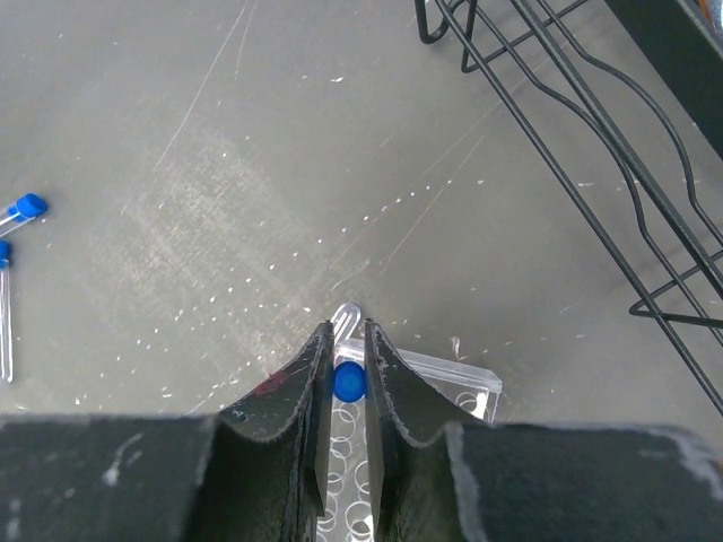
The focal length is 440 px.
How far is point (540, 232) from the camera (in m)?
0.227
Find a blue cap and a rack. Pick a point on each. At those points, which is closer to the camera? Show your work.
Blue cap: pixel (350, 381), depth ≈ 13.9 cm
Rack: pixel (659, 203), depth ≈ 11.7 cm
Compare the depths: 11.7 < 13.9
Answer: rack
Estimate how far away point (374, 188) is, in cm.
24.1
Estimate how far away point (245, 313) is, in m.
0.246
